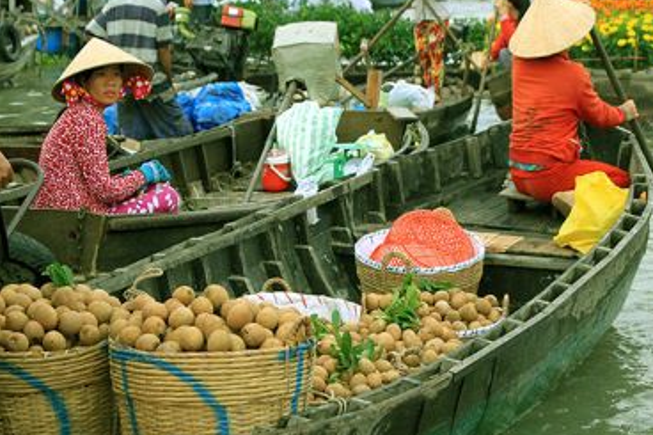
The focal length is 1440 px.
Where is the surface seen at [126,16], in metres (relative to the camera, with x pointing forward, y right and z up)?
(9.30, -1.28, 1.28)

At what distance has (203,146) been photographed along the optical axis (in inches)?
359

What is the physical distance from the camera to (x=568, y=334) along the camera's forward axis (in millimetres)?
6291

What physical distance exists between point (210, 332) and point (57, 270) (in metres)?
0.74

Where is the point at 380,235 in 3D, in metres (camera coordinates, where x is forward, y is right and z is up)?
(6.88, 0.26, -0.08)

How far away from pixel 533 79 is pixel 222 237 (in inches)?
90.9

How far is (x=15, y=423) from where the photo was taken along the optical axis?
441cm

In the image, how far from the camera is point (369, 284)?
6.56 metres

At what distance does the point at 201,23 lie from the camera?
1601 cm

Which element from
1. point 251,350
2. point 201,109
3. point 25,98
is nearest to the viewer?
point 251,350

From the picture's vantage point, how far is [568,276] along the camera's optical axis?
20.6 feet

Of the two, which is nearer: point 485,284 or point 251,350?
point 251,350

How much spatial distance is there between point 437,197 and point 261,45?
9.36 metres

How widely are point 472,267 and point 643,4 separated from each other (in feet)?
27.5

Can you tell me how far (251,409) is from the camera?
14.3 feet

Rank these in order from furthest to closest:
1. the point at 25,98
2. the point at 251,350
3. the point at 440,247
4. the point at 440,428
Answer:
the point at 25,98 > the point at 440,247 > the point at 440,428 > the point at 251,350

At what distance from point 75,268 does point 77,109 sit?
671 mm

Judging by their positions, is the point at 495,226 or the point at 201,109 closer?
the point at 495,226

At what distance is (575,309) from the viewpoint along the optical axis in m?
6.22

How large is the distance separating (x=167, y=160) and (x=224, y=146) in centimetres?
76

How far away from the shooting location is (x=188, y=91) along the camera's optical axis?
37.2ft

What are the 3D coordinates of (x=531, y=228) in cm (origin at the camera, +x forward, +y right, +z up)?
(783, 112, -6)

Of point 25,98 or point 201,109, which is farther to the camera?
point 25,98
